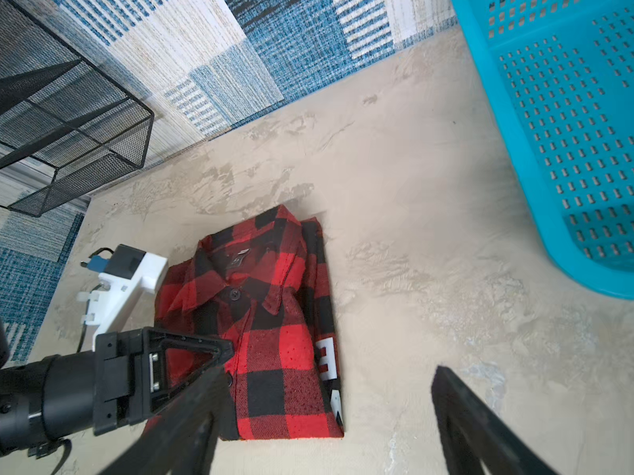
In gripper terms, how much left/right and up/down until the tool tip points at the teal plastic basket at [598, 73]?
A: 27.9 cm left and 10.3 cm down B: 27.9 cm right and 10.3 cm up C: 27.9 cm right and 10.3 cm down D: 27.9 cm left and 10.3 cm up
Answer:
B
Check the distance from my fingertips to the flannel shirt at [249, 292].
A: 10.5 cm B: 23.1 cm C: 50.7 cm
Answer:
B
What is the projected distance from the fingertips to the teal plastic basket at [598, 73] along the approach direction?
A: 12.8 cm B: 24.8 cm C: 6.6 cm D: 47.9 cm
Answer:
B
